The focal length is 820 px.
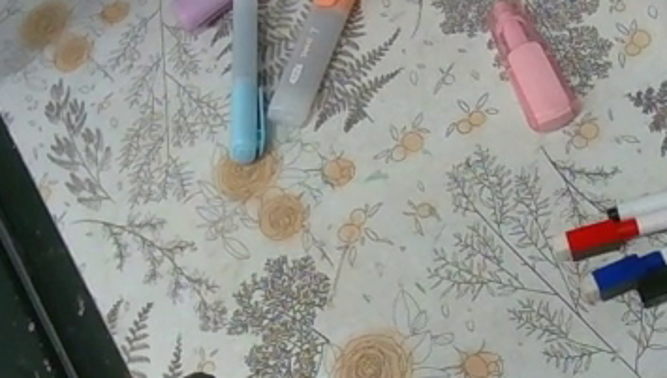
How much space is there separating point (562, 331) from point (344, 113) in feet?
0.59

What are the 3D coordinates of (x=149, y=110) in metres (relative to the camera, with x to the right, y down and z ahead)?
(-0.111, -0.047, 0.533)

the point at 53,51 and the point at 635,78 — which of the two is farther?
the point at 53,51

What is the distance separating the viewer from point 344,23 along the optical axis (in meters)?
0.50

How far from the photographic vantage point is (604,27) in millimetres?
434

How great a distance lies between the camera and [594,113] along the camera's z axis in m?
0.41

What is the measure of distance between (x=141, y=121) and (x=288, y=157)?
0.358 feet

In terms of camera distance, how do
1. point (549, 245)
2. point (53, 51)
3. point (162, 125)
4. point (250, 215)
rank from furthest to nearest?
point (53, 51)
point (162, 125)
point (250, 215)
point (549, 245)

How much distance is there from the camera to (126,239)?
0.49 metres

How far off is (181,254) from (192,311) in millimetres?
36

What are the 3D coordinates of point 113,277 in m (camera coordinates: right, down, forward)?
(-0.123, 0.052, 0.483)

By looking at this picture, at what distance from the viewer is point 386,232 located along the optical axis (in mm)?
428

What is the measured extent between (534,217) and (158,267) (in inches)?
8.39

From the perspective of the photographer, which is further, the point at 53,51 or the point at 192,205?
the point at 53,51

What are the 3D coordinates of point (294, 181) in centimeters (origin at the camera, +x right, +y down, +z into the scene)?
(-2.0, -0.3, 46.6)

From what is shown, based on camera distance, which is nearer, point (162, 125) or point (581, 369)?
point (581, 369)

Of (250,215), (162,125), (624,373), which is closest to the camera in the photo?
(624,373)

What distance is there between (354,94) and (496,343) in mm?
174

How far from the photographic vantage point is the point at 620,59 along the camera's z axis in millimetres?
421

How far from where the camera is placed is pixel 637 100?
40.7 cm

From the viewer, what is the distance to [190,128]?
20.16 inches

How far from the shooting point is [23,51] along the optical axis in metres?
0.60

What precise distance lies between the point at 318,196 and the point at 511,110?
11.5 cm
